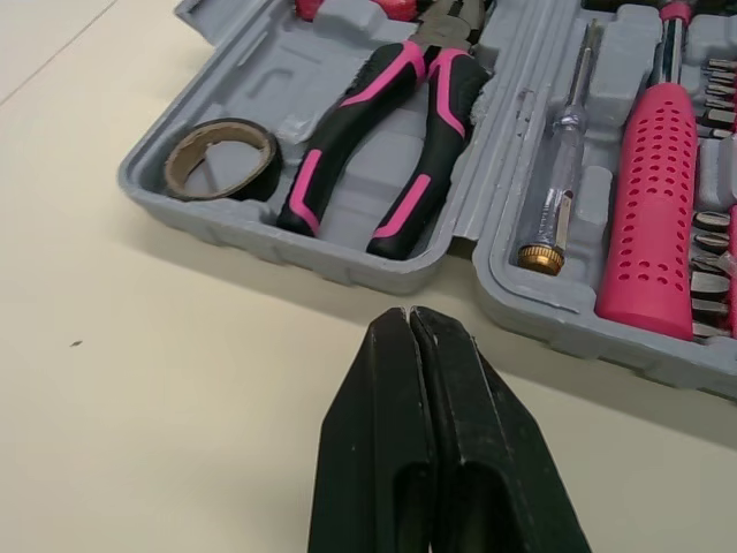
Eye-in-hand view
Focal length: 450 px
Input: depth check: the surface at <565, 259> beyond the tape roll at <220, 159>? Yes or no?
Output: No.
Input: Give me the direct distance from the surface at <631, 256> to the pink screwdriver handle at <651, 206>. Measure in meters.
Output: Approx. 0.020 meters.
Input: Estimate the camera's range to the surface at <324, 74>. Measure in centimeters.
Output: Approx. 18.6 centimeters.
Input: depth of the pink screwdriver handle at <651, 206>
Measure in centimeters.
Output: Approx. 13.7 centimeters.
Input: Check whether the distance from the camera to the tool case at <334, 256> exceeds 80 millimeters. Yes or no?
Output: Yes.
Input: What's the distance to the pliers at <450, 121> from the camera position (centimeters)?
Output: Approx. 16.0 centimeters.
